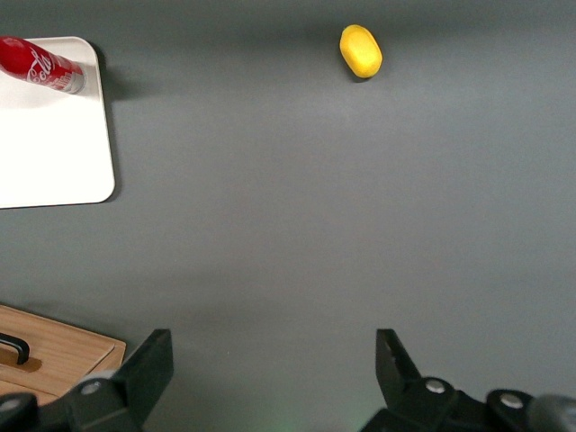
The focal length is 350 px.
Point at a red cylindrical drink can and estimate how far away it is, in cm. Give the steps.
Pixel: (40, 66)
Edge pixels: (34, 83), (45, 51)
Span in pixels = √((45 − 34)² + (83 − 51)²) = 34 px
Actual span ≈ 4.8 cm
Depth = focal length × actual span ÷ span in pixels = 350 × 4.8 ÷ 34 = 49.4 cm
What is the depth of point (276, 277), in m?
0.634
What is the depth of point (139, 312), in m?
0.640
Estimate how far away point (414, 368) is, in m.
0.109
